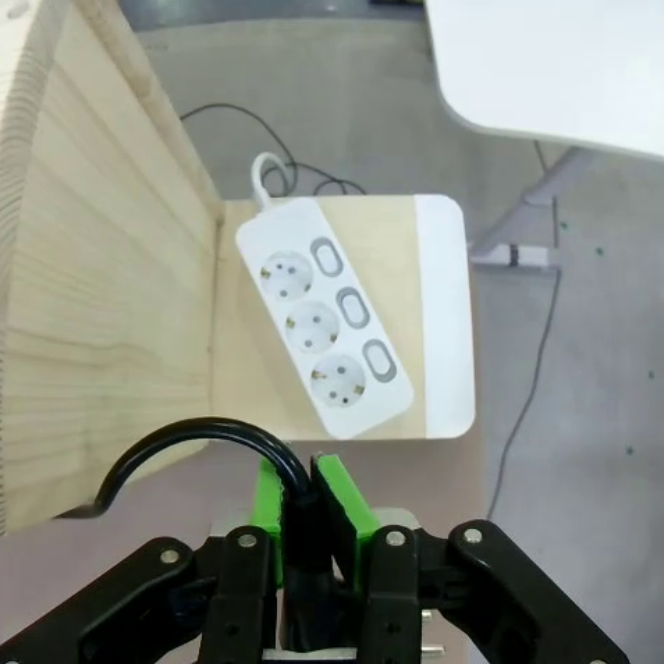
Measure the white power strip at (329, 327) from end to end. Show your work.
True size: about 17.4 cm
Edges: (269, 207), (377, 424)
Size in the image = sqrt((377 - 269)^2 + (424 - 207)^2) = 242 px
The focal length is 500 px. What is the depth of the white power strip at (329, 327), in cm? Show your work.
Depth = focal length * true size / size in the image = 500 * 17.4 / 242 = 36.0 cm
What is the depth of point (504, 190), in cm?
131.0
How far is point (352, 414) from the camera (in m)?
0.342
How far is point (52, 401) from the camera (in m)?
0.151
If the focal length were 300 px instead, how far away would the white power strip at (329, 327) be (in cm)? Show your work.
Depth = focal length * true size / size in the image = 300 * 17.4 / 242 = 21.6 cm
